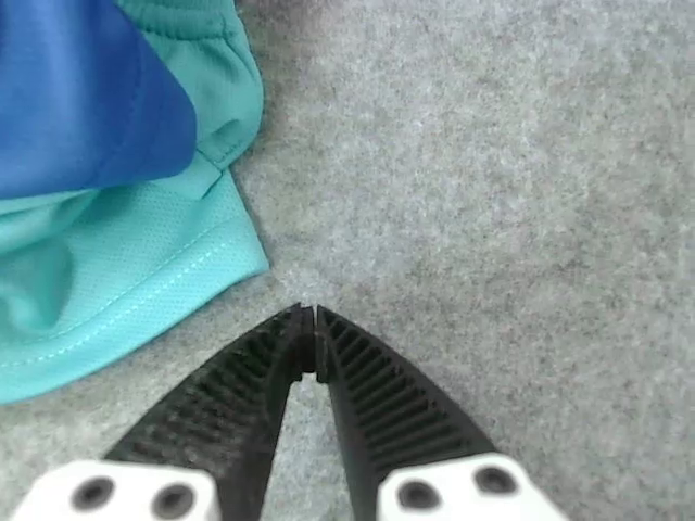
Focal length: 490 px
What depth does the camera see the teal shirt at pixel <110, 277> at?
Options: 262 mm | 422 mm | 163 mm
163 mm
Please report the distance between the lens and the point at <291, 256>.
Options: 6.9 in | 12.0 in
6.9 in
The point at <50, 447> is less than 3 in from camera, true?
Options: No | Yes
No
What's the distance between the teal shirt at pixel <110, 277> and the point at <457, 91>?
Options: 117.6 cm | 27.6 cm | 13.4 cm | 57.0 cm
13.4 cm
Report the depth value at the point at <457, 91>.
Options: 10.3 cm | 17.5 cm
17.5 cm
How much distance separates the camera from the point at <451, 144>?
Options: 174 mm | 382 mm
174 mm
